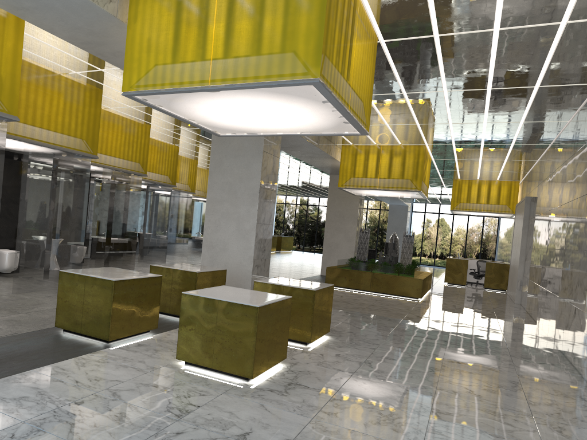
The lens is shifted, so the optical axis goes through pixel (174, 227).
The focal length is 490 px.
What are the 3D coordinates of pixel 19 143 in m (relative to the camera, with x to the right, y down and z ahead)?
(-4.21, -2.29, 13.31)

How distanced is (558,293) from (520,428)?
830cm

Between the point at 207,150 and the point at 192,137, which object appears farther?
the point at 207,150

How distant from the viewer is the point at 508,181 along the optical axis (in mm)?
26072

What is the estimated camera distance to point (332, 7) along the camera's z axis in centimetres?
625

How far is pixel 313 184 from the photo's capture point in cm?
3767

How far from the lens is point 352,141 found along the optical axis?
18.9 metres

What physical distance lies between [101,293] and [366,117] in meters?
5.57

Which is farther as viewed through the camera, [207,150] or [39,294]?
[207,150]

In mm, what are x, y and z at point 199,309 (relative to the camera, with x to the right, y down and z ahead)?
(370, 1246, 7462)

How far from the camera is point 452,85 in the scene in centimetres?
1116

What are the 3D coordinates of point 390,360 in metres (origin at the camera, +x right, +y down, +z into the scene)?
(4.06, 2.50, 9.21)

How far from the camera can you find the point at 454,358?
977 centimetres

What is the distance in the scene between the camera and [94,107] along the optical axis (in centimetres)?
1429

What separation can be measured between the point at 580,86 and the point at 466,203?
18.2 m

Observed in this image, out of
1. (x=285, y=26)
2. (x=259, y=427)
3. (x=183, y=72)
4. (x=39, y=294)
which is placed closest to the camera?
(x=259, y=427)

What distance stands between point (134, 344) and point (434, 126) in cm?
1224

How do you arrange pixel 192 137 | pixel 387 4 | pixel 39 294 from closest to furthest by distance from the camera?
pixel 387 4, pixel 39 294, pixel 192 137

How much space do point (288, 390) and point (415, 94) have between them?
8.84m

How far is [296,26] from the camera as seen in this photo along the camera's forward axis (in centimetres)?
619

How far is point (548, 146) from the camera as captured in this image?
17.0 m

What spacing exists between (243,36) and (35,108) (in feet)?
24.1

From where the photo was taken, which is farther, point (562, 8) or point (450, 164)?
point (450, 164)
